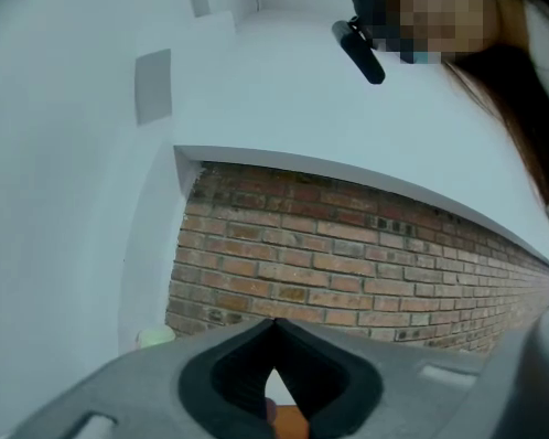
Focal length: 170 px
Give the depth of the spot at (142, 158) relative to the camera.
16.2 in
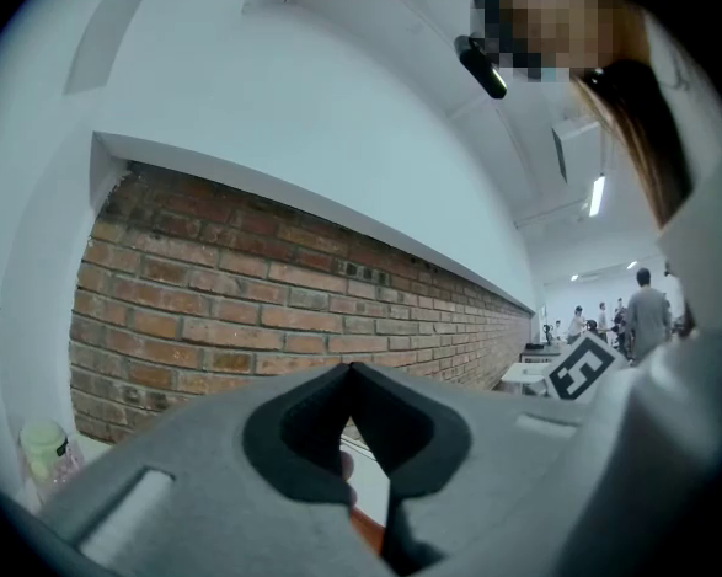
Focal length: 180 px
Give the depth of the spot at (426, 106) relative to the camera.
41.6 in
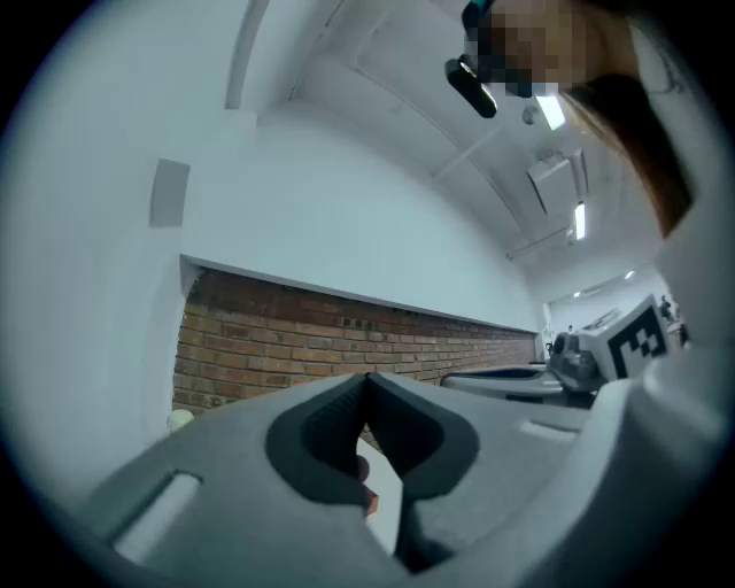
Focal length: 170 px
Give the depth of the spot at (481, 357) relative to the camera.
58.6 in
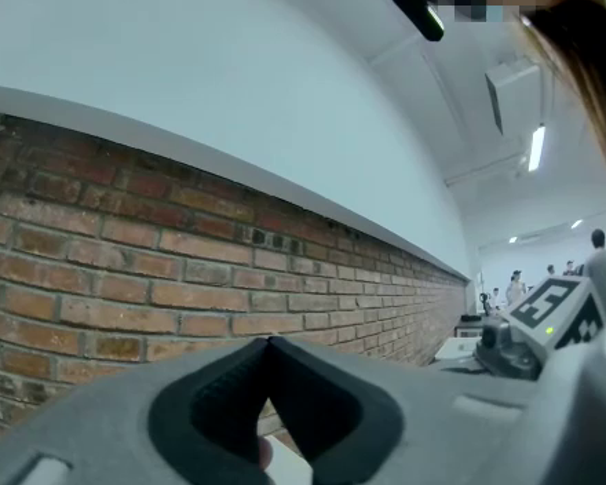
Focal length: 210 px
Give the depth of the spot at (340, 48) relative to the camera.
45.8 in
